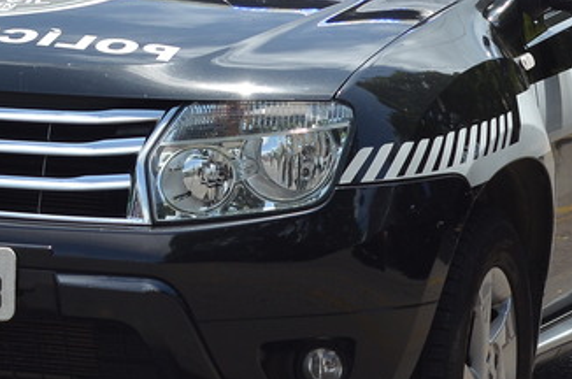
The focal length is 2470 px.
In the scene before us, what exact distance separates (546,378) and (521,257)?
2.19 meters

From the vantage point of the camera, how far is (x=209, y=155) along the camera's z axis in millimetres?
4582

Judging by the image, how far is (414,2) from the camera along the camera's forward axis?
5.19 m

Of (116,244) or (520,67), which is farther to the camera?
(520,67)

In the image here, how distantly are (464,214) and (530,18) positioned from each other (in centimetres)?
80

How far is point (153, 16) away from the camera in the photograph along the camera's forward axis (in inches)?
194

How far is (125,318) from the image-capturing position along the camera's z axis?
14.8ft

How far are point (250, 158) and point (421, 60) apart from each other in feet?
1.59

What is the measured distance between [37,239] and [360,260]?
0.60 m

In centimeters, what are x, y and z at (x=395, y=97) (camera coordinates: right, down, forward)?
(21, -18, 473)

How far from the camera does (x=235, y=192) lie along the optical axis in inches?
180

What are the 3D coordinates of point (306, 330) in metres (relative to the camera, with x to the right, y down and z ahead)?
(0.04, 0.26, 4.60)

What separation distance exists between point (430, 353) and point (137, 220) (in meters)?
0.69

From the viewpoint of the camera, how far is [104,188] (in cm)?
455

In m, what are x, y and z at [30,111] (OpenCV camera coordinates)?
(-0.48, -0.15, 4.60)

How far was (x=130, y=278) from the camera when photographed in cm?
450

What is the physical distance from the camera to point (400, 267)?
15.3 feet

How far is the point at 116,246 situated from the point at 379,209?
1.66 ft

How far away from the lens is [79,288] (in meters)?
4.50
